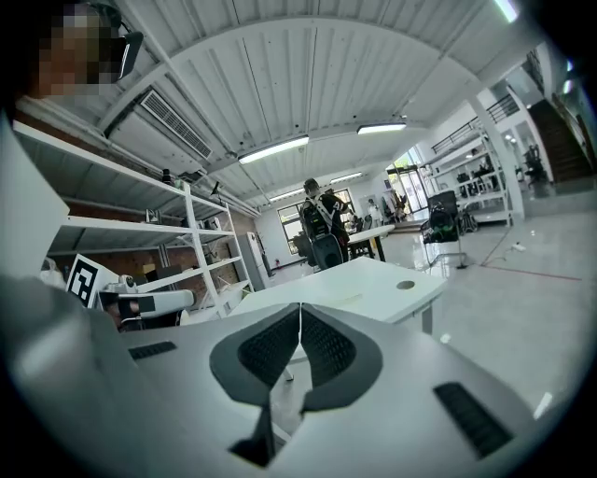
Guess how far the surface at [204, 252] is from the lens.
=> 7.4 ft
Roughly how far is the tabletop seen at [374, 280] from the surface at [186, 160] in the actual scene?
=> 8.3 ft
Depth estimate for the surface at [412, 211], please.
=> 14.5 ft
